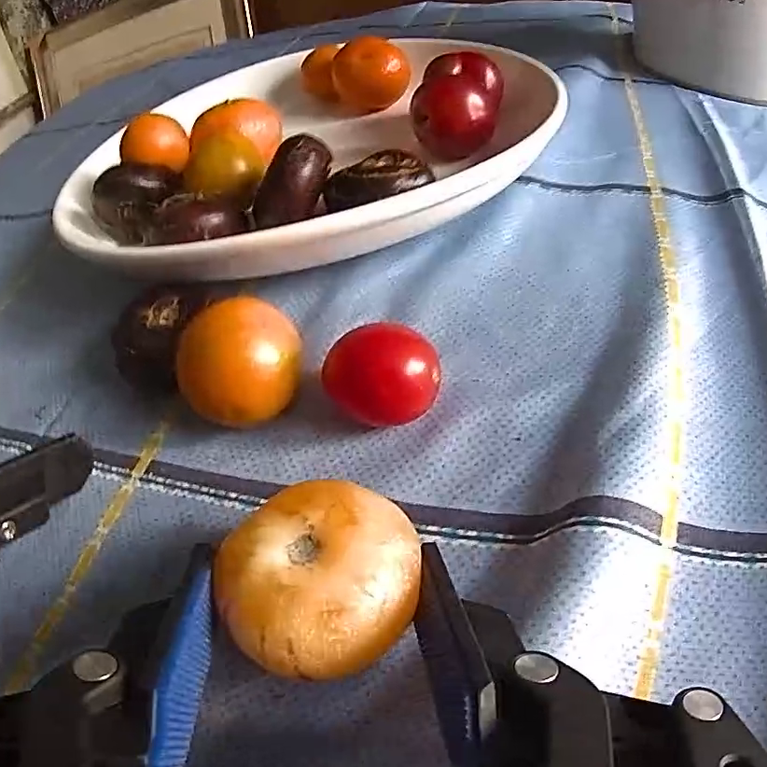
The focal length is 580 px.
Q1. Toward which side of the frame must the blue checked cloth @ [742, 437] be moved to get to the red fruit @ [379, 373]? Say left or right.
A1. left

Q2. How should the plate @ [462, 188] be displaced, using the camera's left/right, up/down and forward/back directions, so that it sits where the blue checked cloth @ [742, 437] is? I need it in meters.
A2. right: 0.070 metres, down: 0.079 metres, back: 0.044 metres

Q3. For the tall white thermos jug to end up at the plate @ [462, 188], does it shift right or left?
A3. left

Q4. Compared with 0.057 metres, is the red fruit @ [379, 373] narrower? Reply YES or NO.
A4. YES

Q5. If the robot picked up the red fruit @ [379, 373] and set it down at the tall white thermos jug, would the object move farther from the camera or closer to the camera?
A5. farther

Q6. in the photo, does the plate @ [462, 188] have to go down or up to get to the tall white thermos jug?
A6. up

